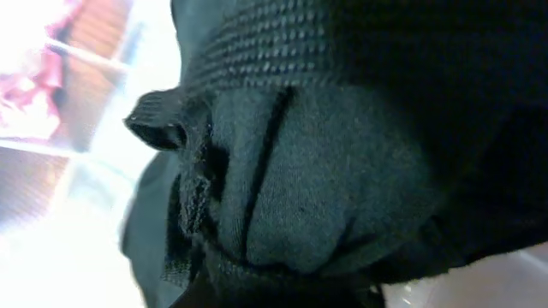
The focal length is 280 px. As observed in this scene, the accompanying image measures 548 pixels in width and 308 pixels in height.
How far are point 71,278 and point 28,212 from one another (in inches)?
3.55

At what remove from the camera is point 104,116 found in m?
0.281

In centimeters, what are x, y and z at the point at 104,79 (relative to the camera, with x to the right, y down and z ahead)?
(-17.2, -7.5, 28.4)

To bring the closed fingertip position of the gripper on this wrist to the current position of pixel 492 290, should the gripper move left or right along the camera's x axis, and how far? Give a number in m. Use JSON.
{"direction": "right", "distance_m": 0.148}

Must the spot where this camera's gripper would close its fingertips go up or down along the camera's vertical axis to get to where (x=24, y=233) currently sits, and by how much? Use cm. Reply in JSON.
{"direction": "down", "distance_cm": 5.3}

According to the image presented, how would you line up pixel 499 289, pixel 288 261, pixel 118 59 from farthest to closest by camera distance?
pixel 118 59 > pixel 499 289 > pixel 288 261

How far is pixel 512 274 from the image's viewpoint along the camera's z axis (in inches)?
7.12

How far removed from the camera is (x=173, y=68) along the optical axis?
0.861 ft

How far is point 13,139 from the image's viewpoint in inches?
12.33

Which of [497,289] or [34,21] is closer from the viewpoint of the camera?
[497,289]

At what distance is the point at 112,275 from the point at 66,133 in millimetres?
156

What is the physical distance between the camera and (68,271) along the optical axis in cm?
28.2

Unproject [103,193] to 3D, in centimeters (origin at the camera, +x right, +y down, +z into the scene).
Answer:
(-16.8, 4.1, 27.6)

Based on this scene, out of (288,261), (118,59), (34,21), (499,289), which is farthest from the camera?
(34,21)

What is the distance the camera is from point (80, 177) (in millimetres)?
285

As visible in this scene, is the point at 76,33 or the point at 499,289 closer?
the point at 499,289

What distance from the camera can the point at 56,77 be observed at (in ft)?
0.988

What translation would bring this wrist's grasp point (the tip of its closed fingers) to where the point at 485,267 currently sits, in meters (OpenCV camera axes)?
(0.144, 0.042, 0.090)

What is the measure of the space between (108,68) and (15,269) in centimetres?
24.2

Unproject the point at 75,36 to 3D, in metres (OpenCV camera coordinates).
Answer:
(-0.212, -0.126, 0.298)

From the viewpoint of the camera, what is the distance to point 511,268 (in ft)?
0.593

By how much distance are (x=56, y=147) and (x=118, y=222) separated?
112 millimetres

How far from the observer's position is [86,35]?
294 mm

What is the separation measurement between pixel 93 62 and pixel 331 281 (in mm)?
327

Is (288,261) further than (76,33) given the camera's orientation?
No

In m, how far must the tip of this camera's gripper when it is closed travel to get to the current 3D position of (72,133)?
0.293

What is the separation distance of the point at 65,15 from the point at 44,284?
0.290 m
